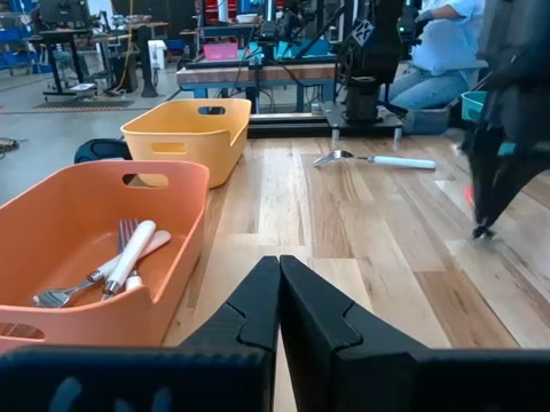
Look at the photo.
1. What's the spatial distance between the spot at pixel (220, 80) and the spot at pixel (545, 199)?
A: 142.5 cm B: 251.6 cm
A
2. Range to the spot at pixel (194, 210)?
A: 22.4 cm B: 35.0 cm C: 54.7 cm D: 85.5 cm
B
3. depth of the spot at pixel (545, 199)
A: 10.6 cm B: 44.4 cm C: 21.7 cm D: 91.0 cm
B
